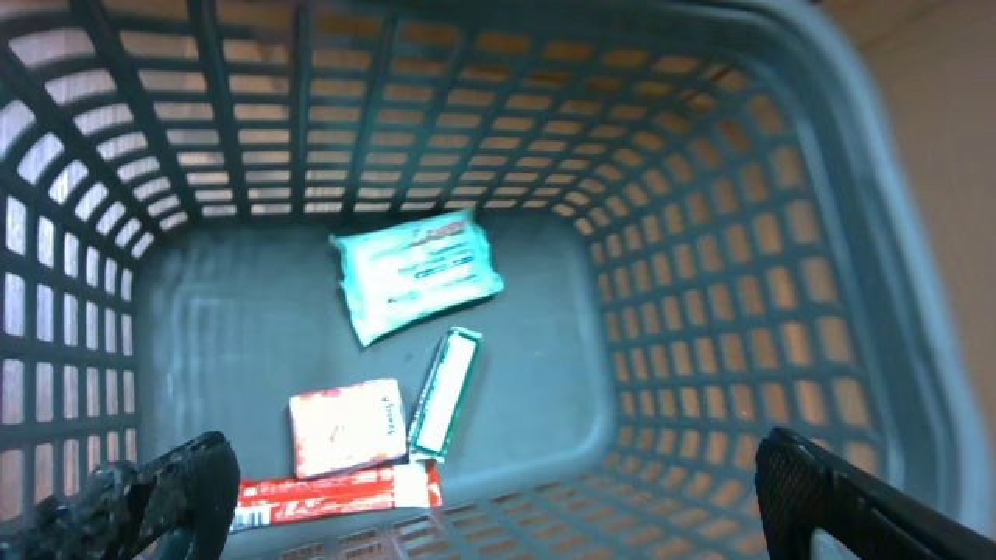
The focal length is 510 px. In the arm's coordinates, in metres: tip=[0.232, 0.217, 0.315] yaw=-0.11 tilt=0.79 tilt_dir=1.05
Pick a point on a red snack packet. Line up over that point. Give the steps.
Red snack packet: at (282, 500)
Where the gripper would land: (345, 423)
Offset right in the picture ≈ -0.035 m
Offset up in the picture ≈ -0.050 m
Picture right, in the arm's axes = (cos(yaw), sin(yaw)) = (cos(-0.11), sin(-0.11)) = (0.994, -0.110)
Picture up, in the arm's axes = (-sin(yaw), cos(yaw)) = (0.110, 0.994)
Move = offset right × picture right + offset up × picture up = -0.035 × (0.994, -0.110) + (-0.050) × (0.110, 0.994) = (-0.040, -0.046) m
Target = tip + move = (0.232, 0.217) + (-0.040, -0.046) = (0.192, 0.171) m
Distance to move = √((-0.040)² + (-0.046)²) = 0.061 m
Lined up before the move (within 0.02 m)? 0.061 ≥ 0.02, so no
